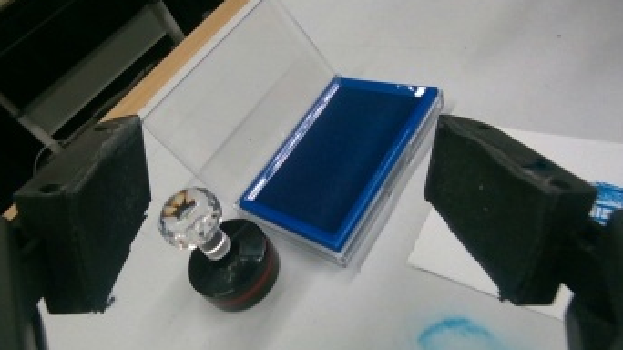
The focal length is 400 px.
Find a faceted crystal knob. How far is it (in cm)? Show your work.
Location: (192, 214)
Edges: (188, 249), (208, 192)
Apparent size = √((208 − 188)² + (249 − 192)²) = 60 px
Physical size ≈ 3.1 cm
Depth = focal length × physical size ÷ apparent size = 400 × 3.1 ÷ 60 = 20.7 cm
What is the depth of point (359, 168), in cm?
24.8
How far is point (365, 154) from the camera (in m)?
0.255
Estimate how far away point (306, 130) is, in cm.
29.1
